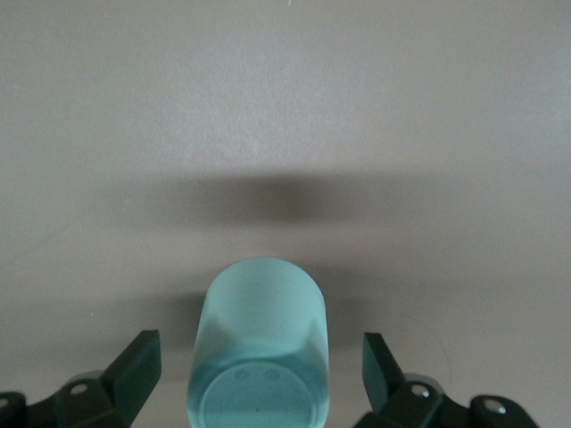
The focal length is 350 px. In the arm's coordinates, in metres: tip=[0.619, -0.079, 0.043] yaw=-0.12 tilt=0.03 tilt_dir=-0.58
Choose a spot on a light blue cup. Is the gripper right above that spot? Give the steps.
Light blue cup: pixel (260, 365)
Going straight down, the gripper lands at: (265, 340)
Error right in the image ≈ -0.001 m
Error up in the image ≈ 0.009 m, ignoring height (the point only appears below the landing spot because of the viewpoint)
Image right, in the arm's axes = (cos(yaw), sin(yaw)) = (cos(-0.12), sin(-0.12)) = (0.993, -0.120)
Image up, in the arm's axes = (-sin(yaw), cos(yaw)) = (0.120, 0.993)
Move = error right × image right + error up × image up = -0.001 × (0.993, -0.120) + 0.009 × (0.120, 0.993) = (0.000, 0.009) m
New position = tip + move = (0.619, -0.079) + (0.000, 0.009) = (0.619, -0.070) m
Distance to move = √(0.000² + 0.009²) = 0.009 m
Lined up (within 0.02 m)? 0.009 < 0.02, so yes
